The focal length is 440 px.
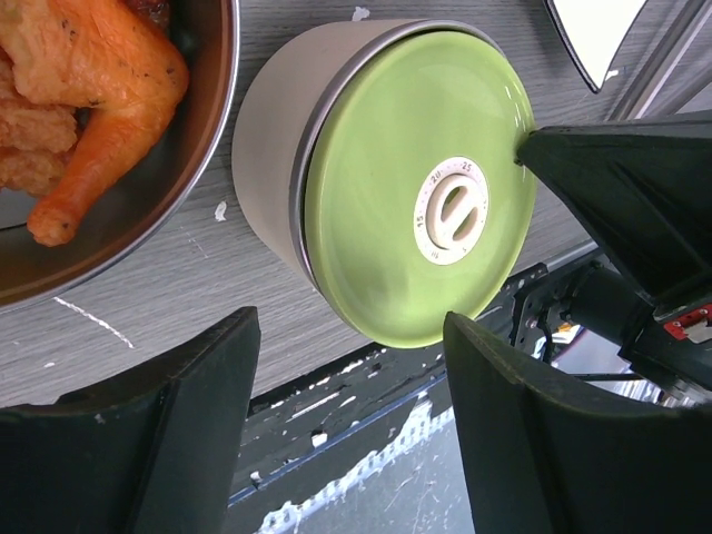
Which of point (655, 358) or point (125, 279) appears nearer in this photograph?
point (125, 279)

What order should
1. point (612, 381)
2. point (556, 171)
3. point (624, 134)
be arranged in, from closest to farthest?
point (624, 134)
point (556, 171)
point (612, 381)

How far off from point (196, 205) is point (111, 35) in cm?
8.0

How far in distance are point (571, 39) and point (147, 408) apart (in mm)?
292

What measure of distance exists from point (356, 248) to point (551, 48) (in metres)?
0.227

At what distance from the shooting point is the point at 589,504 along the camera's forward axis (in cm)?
6.4

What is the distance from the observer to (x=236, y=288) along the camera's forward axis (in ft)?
0.704

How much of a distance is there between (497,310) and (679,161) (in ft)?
0.795

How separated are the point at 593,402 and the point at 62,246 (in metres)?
0.134

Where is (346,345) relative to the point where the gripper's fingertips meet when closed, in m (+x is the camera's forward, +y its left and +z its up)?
(0.131, 0.004, -0.032)

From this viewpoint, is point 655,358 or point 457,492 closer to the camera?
point 655,358

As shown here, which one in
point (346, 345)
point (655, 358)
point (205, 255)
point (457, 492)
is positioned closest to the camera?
point (205, 255)

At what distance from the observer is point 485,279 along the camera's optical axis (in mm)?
198

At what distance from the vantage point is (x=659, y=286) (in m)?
0.163

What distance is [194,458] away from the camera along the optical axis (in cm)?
9.0

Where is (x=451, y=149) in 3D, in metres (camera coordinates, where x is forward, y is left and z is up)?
(0.162, -0.035, 0.044)

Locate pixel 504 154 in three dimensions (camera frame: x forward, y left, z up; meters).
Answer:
(0.181, -0.062, 0.048)

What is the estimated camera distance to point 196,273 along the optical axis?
0.650 ft

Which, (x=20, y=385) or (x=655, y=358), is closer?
(x=20, y=385)

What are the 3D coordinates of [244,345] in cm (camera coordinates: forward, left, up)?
(12.9, 3.3, -2.3)

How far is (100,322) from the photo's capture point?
0.182 metres

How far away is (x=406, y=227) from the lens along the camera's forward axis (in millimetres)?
160

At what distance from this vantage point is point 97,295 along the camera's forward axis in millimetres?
176

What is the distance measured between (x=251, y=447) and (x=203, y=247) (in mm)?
139

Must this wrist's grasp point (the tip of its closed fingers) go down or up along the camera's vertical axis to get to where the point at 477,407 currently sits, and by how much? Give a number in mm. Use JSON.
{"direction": "down", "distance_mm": 18}

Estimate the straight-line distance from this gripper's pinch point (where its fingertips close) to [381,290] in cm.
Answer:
1.8

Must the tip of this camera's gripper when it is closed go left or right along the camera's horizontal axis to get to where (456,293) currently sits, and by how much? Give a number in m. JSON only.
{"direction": "right", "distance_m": 0.045}
